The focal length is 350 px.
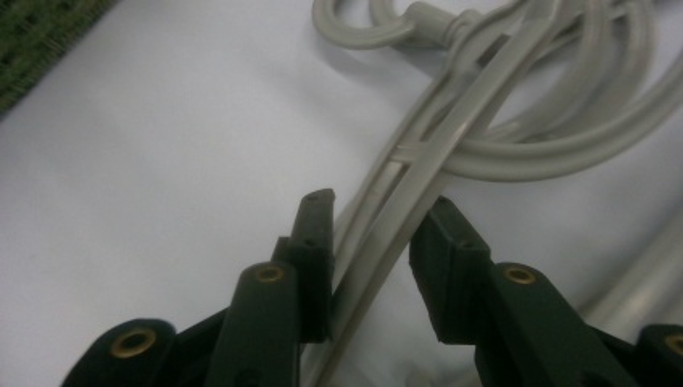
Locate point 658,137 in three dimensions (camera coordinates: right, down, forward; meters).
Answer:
(0.130, -0.023, 0.143)

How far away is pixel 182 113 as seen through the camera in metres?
0.193

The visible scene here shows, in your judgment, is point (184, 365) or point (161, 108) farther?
point (161, 108)

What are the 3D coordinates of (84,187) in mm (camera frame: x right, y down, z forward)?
(-142, -3, 192)

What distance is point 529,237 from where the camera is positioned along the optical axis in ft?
0.468

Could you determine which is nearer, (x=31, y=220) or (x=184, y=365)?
(x=184, y=365)

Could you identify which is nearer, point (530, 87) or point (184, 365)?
point (184, 365)

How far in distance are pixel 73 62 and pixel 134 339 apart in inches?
9.23

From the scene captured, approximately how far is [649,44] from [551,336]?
16.3 centimetres

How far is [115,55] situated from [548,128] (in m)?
0.239

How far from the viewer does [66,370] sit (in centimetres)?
16.8

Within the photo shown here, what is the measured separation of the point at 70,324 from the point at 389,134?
0.601ft

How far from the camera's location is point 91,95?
8.21 inches

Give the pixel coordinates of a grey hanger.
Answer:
[451,128]

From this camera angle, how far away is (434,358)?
0.138 meters

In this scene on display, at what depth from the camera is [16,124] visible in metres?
0.213

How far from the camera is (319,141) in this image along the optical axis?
0.172 metres

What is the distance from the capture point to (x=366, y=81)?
0.176 m
